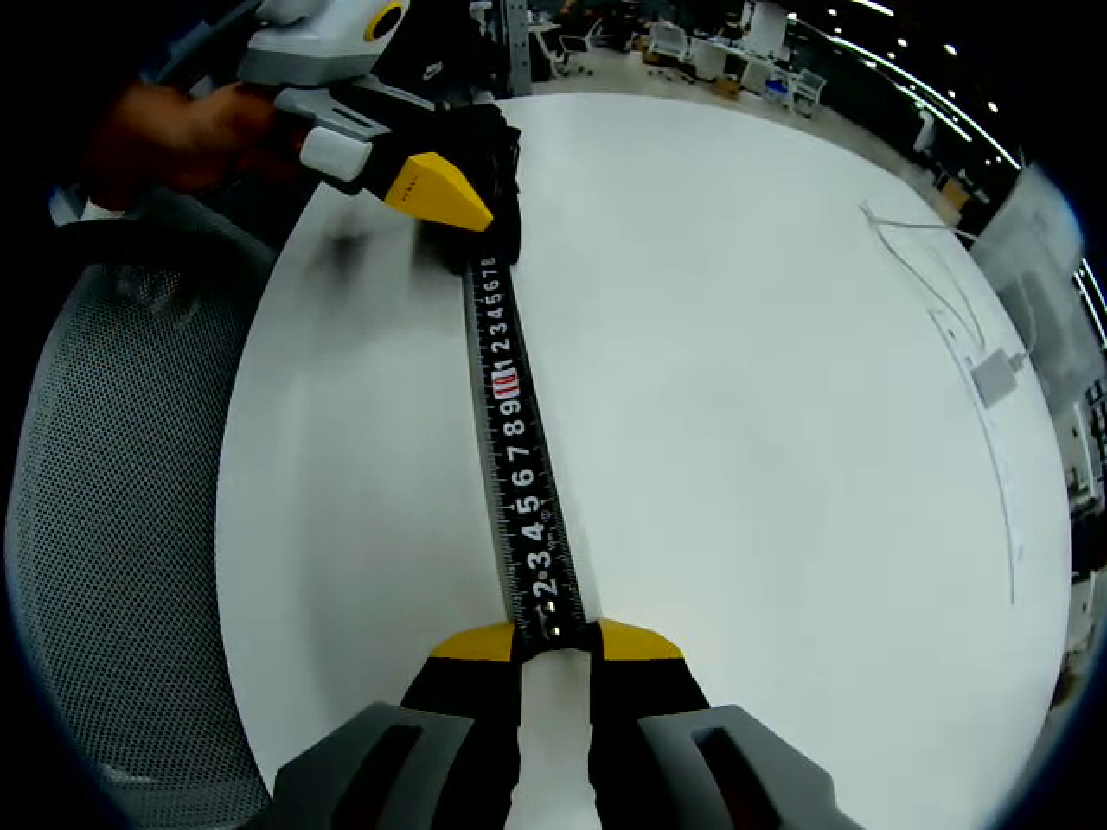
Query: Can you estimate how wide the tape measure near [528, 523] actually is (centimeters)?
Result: 2.4 cm
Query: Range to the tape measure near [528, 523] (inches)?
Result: 4.6 in
